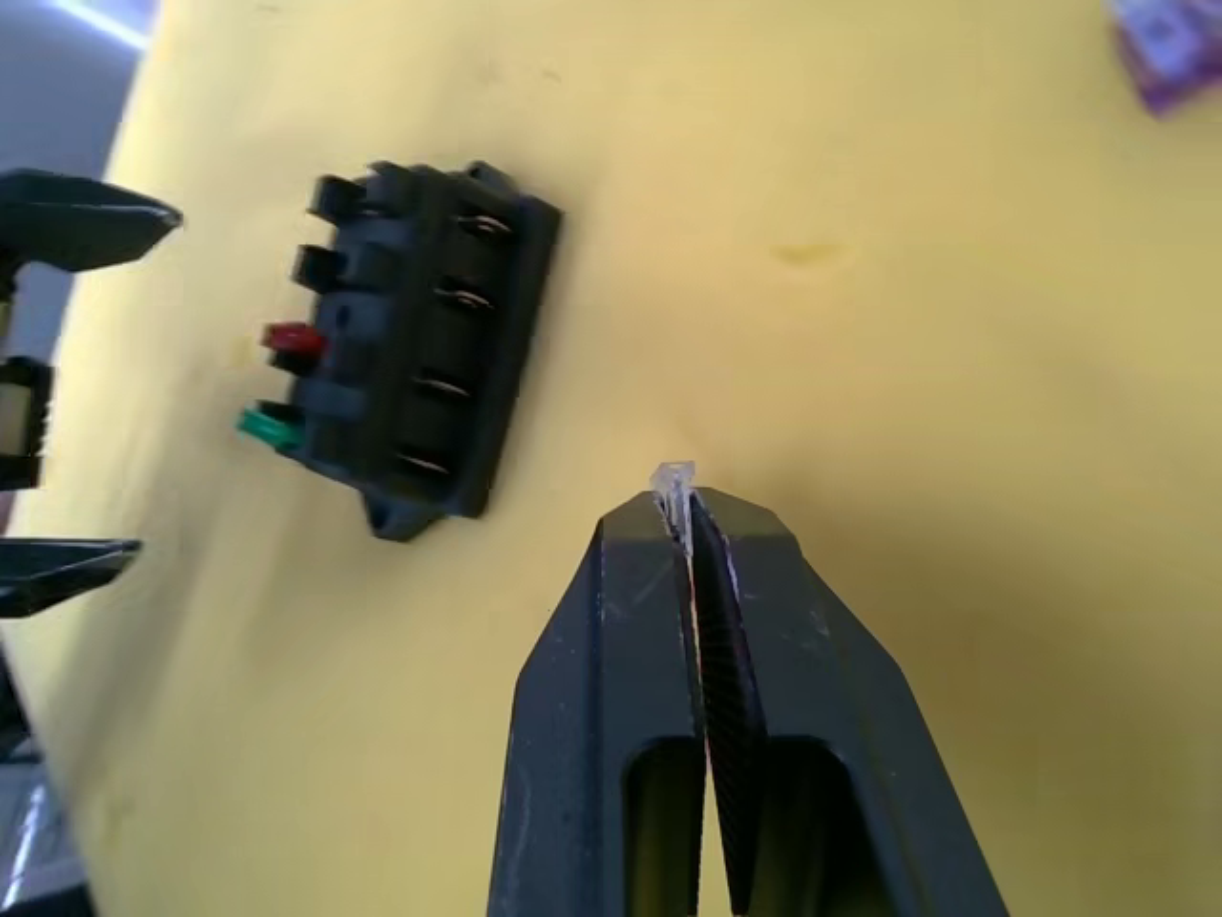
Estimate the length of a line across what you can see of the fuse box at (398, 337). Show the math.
True size ~ 6.3 cm
Edges: (357, 490), (443, 173)
Size in pixels = sqrt((443 - 357)**2 + (490 - 173)**2) = 328 px
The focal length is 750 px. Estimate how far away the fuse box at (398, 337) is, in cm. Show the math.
Depth = focal length * true size / size in pixels = 750 * 6.3 / 328 = 14.4 cm
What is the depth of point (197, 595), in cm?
23.9
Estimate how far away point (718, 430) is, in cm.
11.5
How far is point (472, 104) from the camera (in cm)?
18.8
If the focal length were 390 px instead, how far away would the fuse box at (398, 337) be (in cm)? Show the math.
Depth = focal length * true size / size in pixels = 390 * 6.3 / 328 = 7.5 cm
